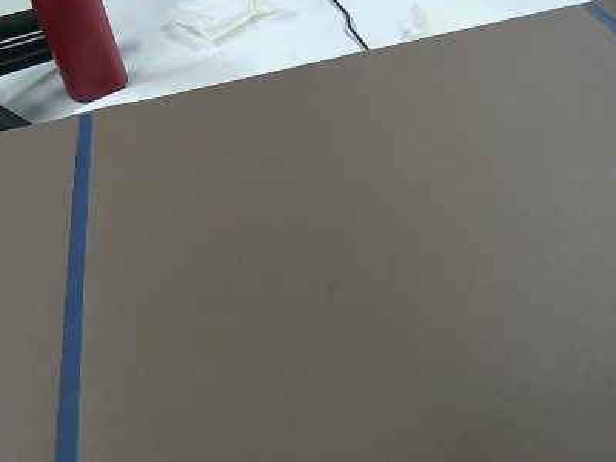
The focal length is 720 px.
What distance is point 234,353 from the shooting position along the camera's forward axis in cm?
35.7

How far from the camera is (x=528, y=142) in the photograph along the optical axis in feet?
1.445

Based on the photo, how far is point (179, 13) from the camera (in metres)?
0.825

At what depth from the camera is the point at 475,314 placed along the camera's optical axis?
0.352 meters

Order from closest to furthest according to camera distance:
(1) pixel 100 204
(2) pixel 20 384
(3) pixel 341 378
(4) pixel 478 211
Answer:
(3) pixel 341 378
(2) pixel 20 384
(4) pixel 478 211
(1) pixel 100 204

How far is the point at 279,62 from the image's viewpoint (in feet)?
2.464

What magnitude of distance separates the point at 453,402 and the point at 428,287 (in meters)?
0.068

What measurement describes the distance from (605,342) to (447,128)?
18.3 cm

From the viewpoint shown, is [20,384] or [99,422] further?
[20,384]

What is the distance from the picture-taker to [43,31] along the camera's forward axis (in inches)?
27.26

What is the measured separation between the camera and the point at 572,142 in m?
0.435

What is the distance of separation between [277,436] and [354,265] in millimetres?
104

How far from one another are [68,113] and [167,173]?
307 mm

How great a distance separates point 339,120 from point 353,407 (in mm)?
220

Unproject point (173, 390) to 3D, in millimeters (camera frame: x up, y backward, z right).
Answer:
(-75, -346, -63)

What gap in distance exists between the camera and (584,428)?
30.2 cm

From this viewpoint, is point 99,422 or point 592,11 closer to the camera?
point 99,422

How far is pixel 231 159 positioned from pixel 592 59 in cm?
26.5

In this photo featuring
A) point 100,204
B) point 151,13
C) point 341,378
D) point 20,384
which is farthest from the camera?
point 151,13

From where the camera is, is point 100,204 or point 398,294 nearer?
point 398,294

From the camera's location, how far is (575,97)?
467 mm

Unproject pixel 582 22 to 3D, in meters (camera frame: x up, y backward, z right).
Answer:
(0.160, -0.534, 0.211)

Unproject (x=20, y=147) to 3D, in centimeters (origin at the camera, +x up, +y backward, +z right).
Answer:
(6.0, -51.2, -20.3)
